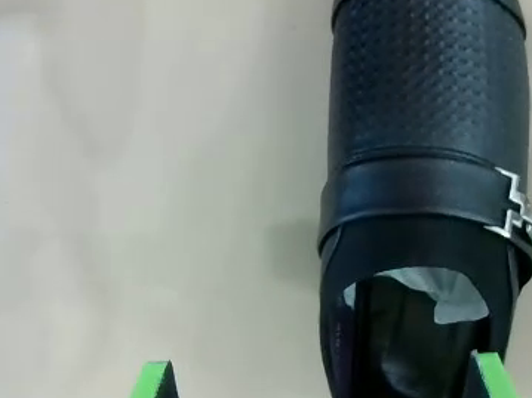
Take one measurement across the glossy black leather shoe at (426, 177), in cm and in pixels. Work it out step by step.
True span ~ 7.4 cm
Endpoints: (329, 172), (524, 184)
Span in pixels = sqrt((524 - 329)**2 + (184 - 172)**2) = 195 px
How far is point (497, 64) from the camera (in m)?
0.195
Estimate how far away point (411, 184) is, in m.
0.181
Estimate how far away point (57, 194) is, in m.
0.308
